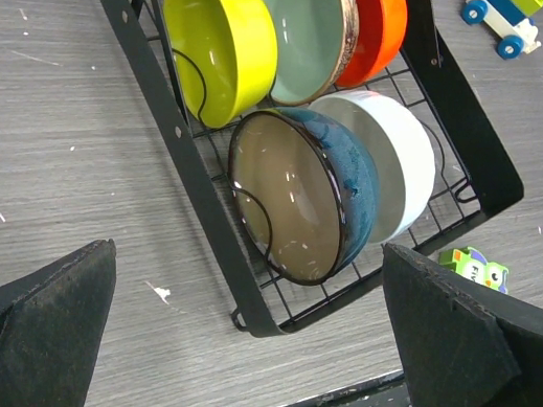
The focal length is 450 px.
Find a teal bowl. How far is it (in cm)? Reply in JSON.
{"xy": [275, 177], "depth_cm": 34.7}
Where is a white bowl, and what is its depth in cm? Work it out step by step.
Position in the image: (383, 123)
Edges: (355, 91), (413, 222)
Span in the image = sqrt((413 - 355)^2 + (222 - 91)^2) = 143 px
True span: about 9.8 cm
Distance from the camera = focal length * true span / span in the image = 450 * 9.8 / 143 = 30.8 cm
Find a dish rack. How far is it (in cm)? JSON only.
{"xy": [478, 186], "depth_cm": 43.4}
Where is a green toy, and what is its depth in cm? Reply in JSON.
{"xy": [466, 261], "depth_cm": 42.4}
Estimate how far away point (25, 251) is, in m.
0.31
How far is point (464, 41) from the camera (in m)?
0.55
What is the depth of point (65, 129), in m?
0.34
